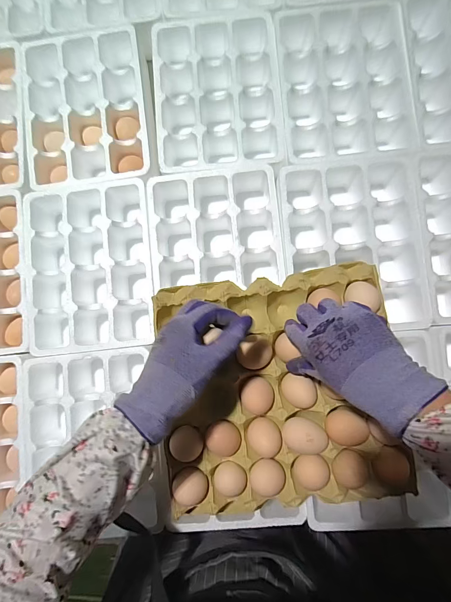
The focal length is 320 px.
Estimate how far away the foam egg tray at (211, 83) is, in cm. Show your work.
Edges: (220, 16), (220, 167)
True size ≈ 24.1 cm
Apparent size = 167 - 16 = 151 px
Distance = focal length × true size / apparent size = 320 × 24.1 / 151 = 51.1 cm
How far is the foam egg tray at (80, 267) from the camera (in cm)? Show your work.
Edges: (89, 185), (89, 350)
True size ≈ 25.8 cm
Apparent size = 350 - 185 = 165 px
Distance = focal length × true size / apparent size = 320 × 25.8 / 165 = 50.0 cm
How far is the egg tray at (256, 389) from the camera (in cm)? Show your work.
Edges: (168, 485), (412, 457)
True size ≈ 30.7 cm
Apparent size = √((412 - 168)² + (485 - 457)²) = 246 px
Distance = focal length × true size / apparent size = 320 × 30.7 / 246 = 39.9 cm
